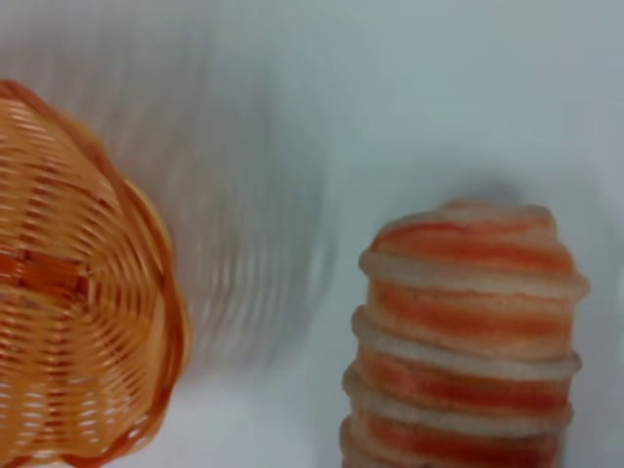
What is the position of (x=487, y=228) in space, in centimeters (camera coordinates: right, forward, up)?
(4.4, 15.4, 0.2)

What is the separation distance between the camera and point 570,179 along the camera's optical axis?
0.179 meters

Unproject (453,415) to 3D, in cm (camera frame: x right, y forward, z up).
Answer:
(3.5, 15.2, -4.6)

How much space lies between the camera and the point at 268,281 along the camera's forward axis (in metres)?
0.206

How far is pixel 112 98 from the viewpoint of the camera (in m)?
0.217

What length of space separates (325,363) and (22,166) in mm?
126

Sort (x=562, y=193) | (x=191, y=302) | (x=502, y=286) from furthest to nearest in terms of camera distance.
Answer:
(x=191, y=302) → (x=562, y=193) → (x=502, y=286)

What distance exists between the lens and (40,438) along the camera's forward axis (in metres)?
0.199

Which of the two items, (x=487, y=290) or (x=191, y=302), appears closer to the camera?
(x=487, y=290)

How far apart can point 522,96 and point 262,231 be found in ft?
0.309

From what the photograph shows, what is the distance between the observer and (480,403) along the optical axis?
5.94 inches

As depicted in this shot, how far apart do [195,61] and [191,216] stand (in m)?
0.054

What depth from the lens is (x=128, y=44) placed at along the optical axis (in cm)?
21.4

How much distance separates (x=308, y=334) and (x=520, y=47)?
0.114 m

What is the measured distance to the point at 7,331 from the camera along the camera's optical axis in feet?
0.706

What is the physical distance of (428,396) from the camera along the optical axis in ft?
0.504

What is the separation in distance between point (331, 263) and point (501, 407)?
0.238 feet

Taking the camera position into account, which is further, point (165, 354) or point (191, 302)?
point (191, 302)

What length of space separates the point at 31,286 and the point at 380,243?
130 mm

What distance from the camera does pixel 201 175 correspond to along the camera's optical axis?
21.0cm

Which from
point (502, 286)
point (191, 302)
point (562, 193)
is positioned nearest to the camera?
point (502, 286)

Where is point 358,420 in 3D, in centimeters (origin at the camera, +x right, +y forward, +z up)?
(1.1, 16.7, -5.2)

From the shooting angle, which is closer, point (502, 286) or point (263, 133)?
point (502, 286)
